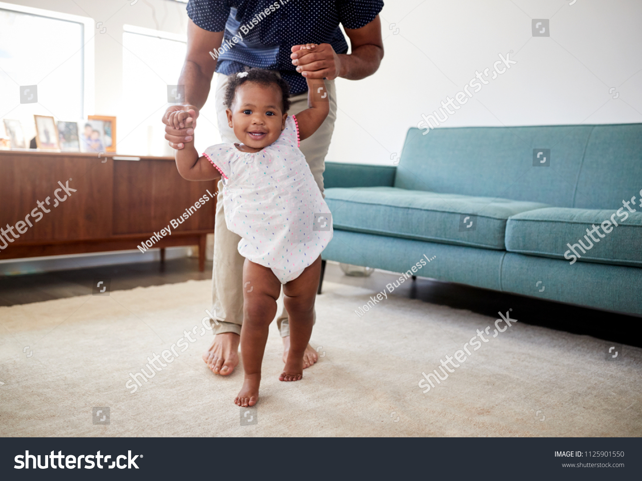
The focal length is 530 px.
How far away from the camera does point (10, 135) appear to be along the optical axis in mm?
2486

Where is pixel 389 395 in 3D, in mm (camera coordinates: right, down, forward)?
(161, 363, 1253)

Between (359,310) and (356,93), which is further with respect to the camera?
(356,93)

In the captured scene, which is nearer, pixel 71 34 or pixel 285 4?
pixel 285 4

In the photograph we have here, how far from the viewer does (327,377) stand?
4.46ft

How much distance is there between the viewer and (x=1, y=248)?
216 cm

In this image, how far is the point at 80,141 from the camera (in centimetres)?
272

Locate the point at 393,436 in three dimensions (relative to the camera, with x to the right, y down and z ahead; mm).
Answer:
(140, 379, 1031)

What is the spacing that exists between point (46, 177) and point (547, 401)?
2.07m

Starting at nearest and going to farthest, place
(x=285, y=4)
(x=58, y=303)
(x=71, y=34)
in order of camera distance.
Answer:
(x=285, y=4), (x=58, y=303), (x=71, y=34)

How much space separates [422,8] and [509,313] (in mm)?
1794

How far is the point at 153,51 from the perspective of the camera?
3119 mm

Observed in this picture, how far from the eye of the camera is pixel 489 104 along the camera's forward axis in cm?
272

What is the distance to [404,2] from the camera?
3088 mm

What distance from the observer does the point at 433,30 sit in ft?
9.62

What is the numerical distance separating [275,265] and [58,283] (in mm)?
1753

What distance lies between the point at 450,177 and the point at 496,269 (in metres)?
0.87

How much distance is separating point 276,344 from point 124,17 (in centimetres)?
227

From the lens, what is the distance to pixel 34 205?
223 cm

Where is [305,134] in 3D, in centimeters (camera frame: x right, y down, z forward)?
(-3, -24, 119)

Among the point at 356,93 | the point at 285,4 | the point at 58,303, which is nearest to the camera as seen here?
the point at 285,4

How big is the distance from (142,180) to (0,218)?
64cm

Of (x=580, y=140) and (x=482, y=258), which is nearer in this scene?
(x=482, y=258)
